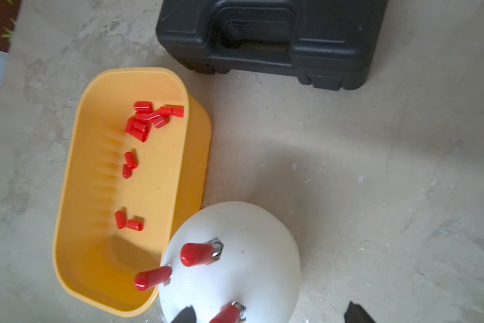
Looking at the picture, what's the actual width of the oblong yellow tray?
Answer: 16.8 centimetres
Say the depth of the protruding screws.
Answer: 15.2 centimetres
how far the oblong yellow tray at x=67, y=198 from the protruding screws at x=216, y=249
Answer: 24.4 centimetres
I'd like the distance from the camera to the oblong yellow tray.
Answer: 27.5 centimetres
